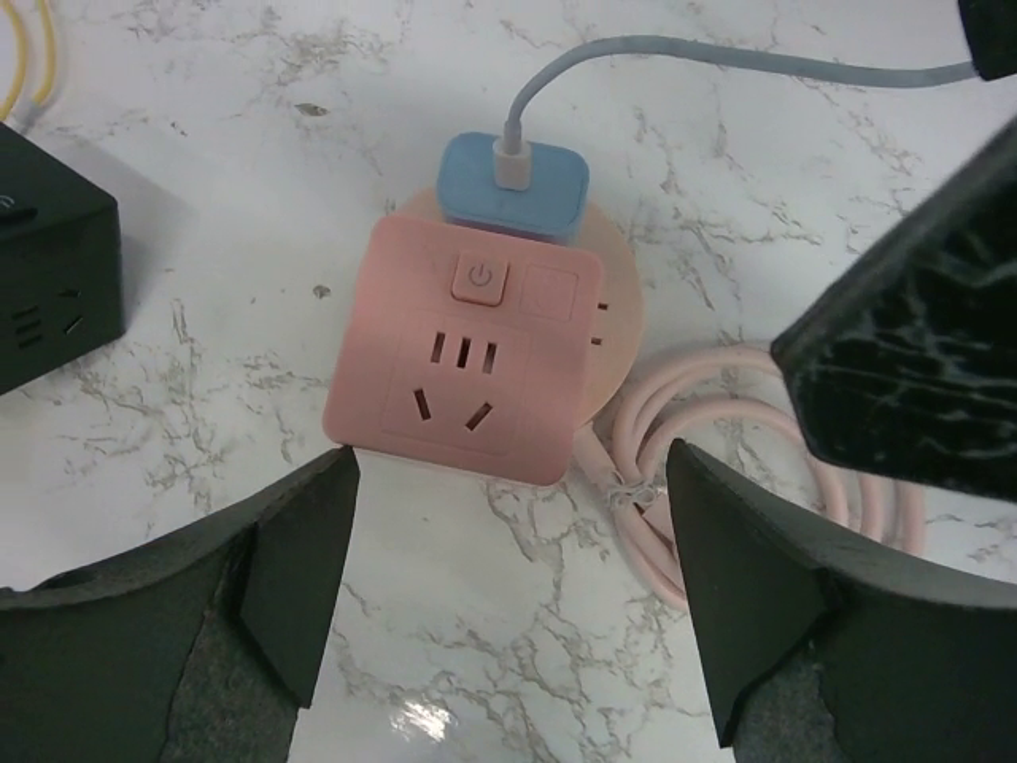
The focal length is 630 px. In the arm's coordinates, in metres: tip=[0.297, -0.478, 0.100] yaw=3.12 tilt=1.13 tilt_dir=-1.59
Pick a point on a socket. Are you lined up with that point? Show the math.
Socket: pixel (461, 374)
Where the gripper would land if it went straight down: (510, 461)
Offset right in the picture ≈ -0.011 m
Offset up in the picture ≈ 0.020 m
Picture right, in the arm's axes = (cos(yaw), sin(yaw)) = (cos(3.12), sin(3.12)) = (-1.000, 0.022)
Picture up, in the arm's axes = (-sin(yaw), cos(yaw)) = (-0.022, -1.000)
Move = offset right * picture right + offset up * picture up = -0.011 * (-1.000, 0.022) + 0.020 * (-0.022, -1.000) = (0.011, -0.020) m
Target = tip + move = (0.297, -0.478) + (0.011, -0.020) = (0.308, -0.498) m
Length of the move = sqrt(0.011^2 + (-0.020)^2) = 0.023 m
Lined up (within 0.02 m)? 0.023 >= 0.02, so no
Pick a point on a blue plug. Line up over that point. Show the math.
Blue plug: pixel (512, 188)
Where the gripper would land if it went straight down: (510, 461)
Offset right in the picture ≈ 0.000 m
Offset up in the picture ≈ 0.078 m
Picture right, in the arm's axes = (cos(yaw), sin(yaw)) = (cos(3.12), sin(3.12)) = (-1.000, 0.022)
Picture up, in the arm's axes = (-sin(yaw), cos(yaw)) = (-0.022, -1.000)
Move = offset right * picture right + offset up * picture up = 0.000 * (-1.000, 0.022) + 0.078 * (-0.022, -1.000) = (-0.002, -0.078) m
Target = tip + move = (0.297, -0.478) + (-0.002, -0.078) = (0.295, -0.556) m
Length of the move = sqrt((-0.002)^2 + (-0.078)^2) = 0.078 m
Lined up before moving (within 0.02 m)? 0.078 >= 0.02, so no
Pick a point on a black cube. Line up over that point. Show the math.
Black cube: pixel (48, 271)
Where the gripper would land if it went straight down: (510, 461)
Offset right in the picture ≈ -0.144 m
Offset up in the picture ≈ 0.063 m
Picture right, in the arm's axes = (cos(yaw), sin(yaw)) = (cos(3.12), sin(3.12)) = (-1.000, 0.022)
Picture up, in the arm's axes = (-sin(yaw), cos(yaw)) = (-0.022, -1.000)
Move = offset right * picture right + offset up * picture up = -0.144 * (-1.000, 0.022) + 0.063 * (-0.022, -1.000) = (0.143, -0.066) m
Target = tip + move = (0.297, -0.478) + (0.143, -0.066) = (0.440, -0.544) m
Length of the move = sqrt(0.143^2 + (-0.066)^2) = 0.157 m
Lined up before moving (within 0.02 m)? 0.157 >= 0.02, so no
